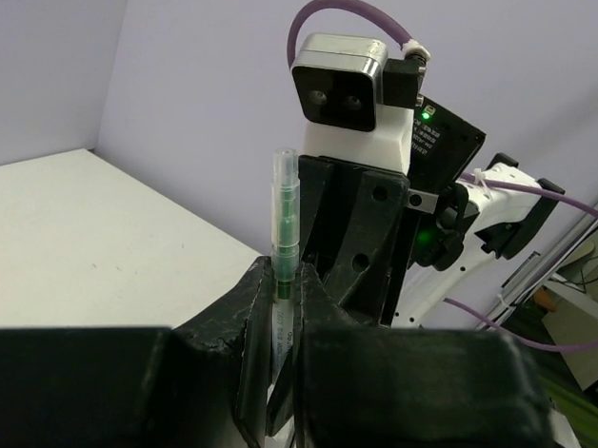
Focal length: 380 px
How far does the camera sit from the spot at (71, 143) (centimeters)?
The spot at (71, 143) is at a depth of 84.7cm.

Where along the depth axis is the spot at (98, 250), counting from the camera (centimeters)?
The estimated depth of the spot at (98, 250) from the camera is 63.9cm.

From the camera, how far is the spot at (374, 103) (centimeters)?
The spot at (374, 103) sits 17.5cm from the camera.

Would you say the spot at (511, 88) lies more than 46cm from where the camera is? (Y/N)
Y

